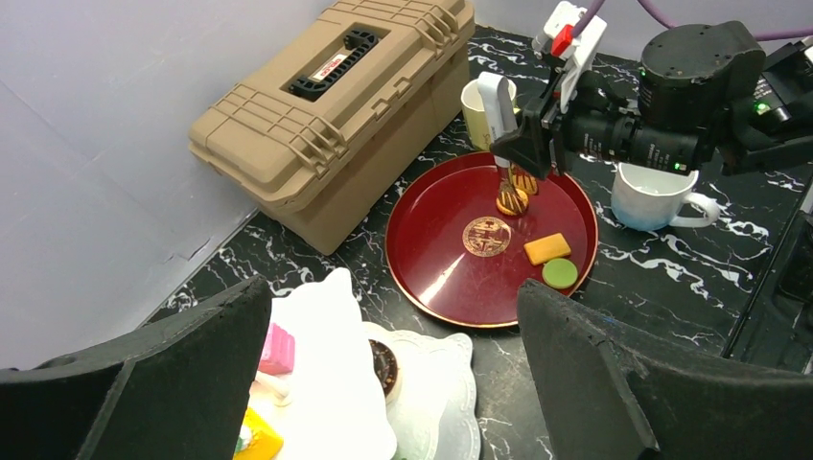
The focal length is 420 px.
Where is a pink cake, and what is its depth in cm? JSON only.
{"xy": [278, 349], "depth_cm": 29.8}
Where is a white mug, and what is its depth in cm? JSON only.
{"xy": [653, 192], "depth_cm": 52.3}
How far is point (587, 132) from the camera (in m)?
0.381
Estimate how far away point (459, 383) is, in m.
0.500
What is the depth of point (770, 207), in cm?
54.4
